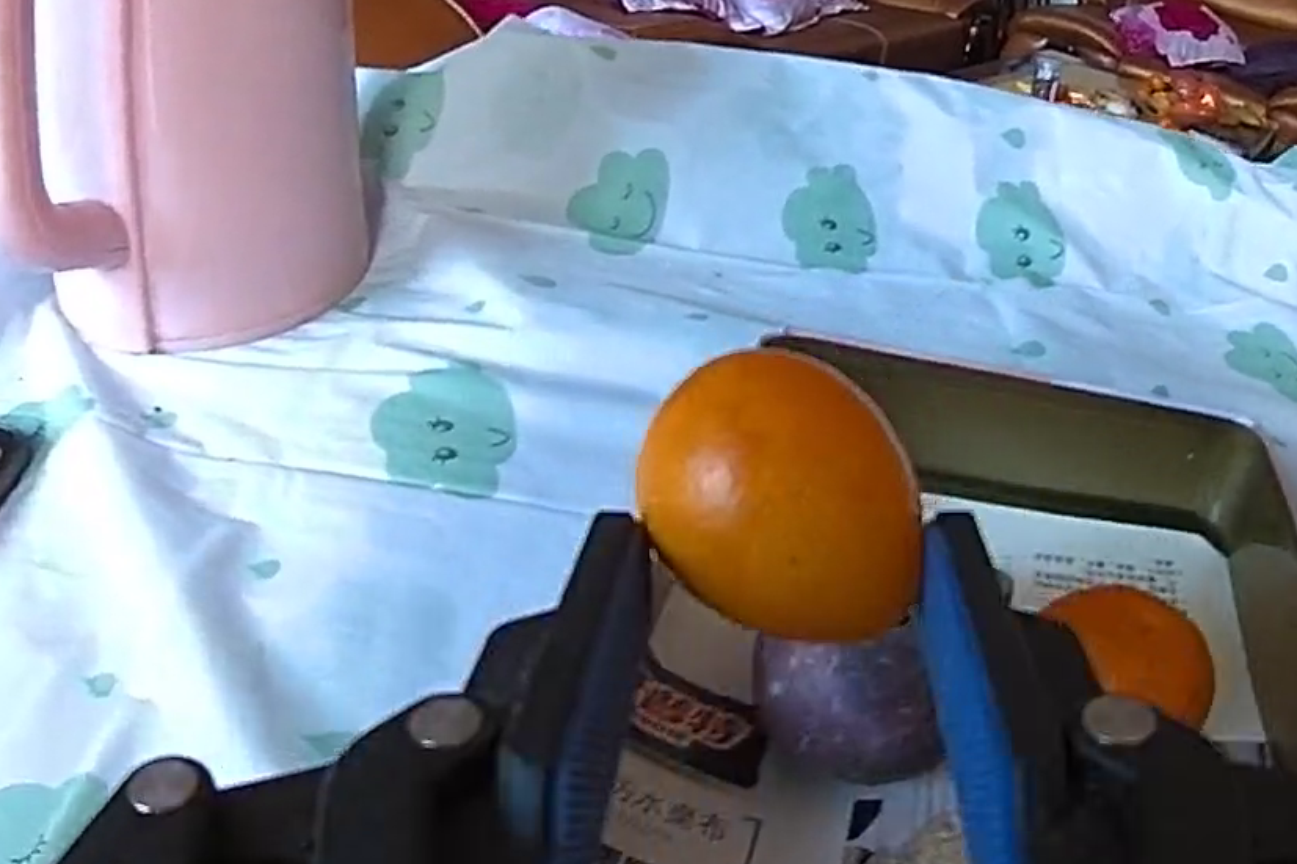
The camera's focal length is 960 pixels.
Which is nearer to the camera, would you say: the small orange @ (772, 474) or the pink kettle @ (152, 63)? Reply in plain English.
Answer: Between the small orange @ (772, 474) and the pink kettle @ (152, 63), the one that comes first in depth is the small orange.
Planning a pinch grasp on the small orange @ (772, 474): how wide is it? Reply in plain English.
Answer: Width-wise, the small orange @ (772, 474) comes in at 34 mm.
